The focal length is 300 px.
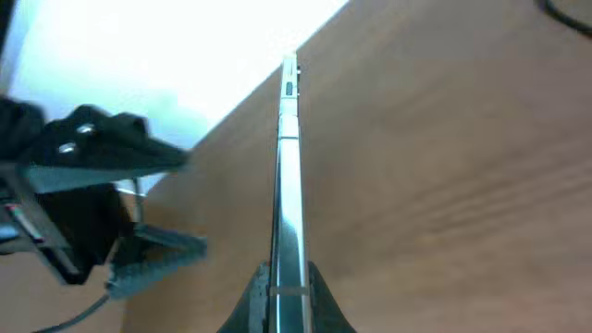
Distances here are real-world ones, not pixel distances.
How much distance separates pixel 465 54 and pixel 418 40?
0.071 metres

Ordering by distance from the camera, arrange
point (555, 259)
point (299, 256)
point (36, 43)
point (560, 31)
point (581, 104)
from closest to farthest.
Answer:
point (299, 256)
point (555, 259)
point (581, 104)
point (560, 31)
point (36, 43)

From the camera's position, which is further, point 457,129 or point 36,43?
point 36,43

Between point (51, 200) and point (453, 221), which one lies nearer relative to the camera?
point (51, 200)

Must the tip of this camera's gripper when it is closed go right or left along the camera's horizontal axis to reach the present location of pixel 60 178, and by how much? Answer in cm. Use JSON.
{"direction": "left", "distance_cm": 12.5}

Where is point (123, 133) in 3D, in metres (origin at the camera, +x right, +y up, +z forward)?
(-0.108, 0.020, 0.190)

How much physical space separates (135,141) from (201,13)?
39.4cm

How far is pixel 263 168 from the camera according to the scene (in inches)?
20.65

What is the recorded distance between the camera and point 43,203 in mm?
172

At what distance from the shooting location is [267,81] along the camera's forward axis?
0.617 m

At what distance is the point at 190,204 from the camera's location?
68.8 cm

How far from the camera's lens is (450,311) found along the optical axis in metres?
0.253

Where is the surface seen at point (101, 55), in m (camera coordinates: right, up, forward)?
(-0.347, 0.198, 0.537)

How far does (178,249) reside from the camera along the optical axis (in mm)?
250

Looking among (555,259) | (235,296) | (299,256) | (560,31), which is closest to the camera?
(299,256)

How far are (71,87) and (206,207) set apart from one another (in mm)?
352

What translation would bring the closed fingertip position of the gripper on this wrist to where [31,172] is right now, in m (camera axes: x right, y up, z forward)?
(-0.136, 0.031, 0.060)

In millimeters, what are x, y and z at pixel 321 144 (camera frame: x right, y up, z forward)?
(41, 30, 440)

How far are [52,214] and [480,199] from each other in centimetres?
32.4

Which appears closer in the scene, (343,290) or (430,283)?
(430,283)

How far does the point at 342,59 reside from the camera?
0.471 meters

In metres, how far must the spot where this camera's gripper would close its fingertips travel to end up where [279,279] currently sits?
0.022

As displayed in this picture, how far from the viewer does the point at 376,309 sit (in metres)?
0.299

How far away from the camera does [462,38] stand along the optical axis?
1.098 ft

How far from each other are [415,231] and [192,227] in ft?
1.588

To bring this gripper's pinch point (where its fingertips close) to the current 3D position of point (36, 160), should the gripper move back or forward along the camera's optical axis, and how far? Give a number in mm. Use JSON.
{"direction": "forward", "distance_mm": 59}

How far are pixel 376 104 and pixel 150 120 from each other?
51.8 centimetres
